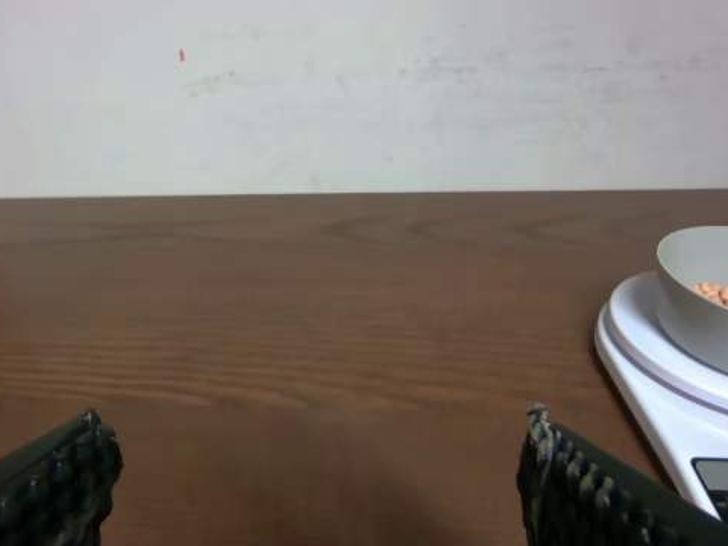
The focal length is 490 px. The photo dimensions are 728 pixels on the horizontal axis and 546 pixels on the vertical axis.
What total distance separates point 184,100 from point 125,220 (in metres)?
0.15

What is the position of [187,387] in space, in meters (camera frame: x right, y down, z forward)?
(-0.120, 0.078, 0.326)

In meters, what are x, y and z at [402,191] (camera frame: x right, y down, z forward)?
(0.046, -0.100, 0.615)

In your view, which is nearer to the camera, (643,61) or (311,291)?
(311,291)

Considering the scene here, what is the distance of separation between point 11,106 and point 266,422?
0.53 meters

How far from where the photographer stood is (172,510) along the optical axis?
252 millimetres

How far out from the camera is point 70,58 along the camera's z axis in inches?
20.74

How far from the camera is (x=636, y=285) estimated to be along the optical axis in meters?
0.36

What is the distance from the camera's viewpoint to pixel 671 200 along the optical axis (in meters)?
0.58

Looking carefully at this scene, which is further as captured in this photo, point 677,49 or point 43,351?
point 677,49

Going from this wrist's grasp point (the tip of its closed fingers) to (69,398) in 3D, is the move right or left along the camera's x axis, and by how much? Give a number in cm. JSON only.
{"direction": "left", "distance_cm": 19.0}

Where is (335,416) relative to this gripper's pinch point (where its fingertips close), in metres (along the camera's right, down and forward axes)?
(-0.009, 0.056, 0.213)

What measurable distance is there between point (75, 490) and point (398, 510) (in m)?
0.21

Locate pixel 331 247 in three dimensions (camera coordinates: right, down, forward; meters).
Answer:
(-0.033, -0.025, 0.492)

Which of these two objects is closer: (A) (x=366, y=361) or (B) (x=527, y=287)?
(A) (x=366, y=361)

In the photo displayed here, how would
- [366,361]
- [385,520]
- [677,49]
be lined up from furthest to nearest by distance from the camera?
1. [677,49]
2. [366,361]
3. [385,520]

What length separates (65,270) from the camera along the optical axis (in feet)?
1.49

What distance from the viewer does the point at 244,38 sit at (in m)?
0.52

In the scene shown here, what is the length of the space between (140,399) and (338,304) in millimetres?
169

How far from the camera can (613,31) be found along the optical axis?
1.731ft

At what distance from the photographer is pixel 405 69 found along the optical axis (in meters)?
0.54

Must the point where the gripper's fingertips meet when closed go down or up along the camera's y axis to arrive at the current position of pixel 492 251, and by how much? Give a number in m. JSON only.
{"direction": "up", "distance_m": 0.055}

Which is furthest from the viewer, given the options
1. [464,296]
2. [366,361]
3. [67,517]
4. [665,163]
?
[665,163]

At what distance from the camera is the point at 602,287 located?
0.43 metres

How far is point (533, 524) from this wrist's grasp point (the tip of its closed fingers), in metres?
0.04

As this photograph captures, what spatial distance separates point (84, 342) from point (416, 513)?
27.6cm

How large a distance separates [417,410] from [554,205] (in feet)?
1.17
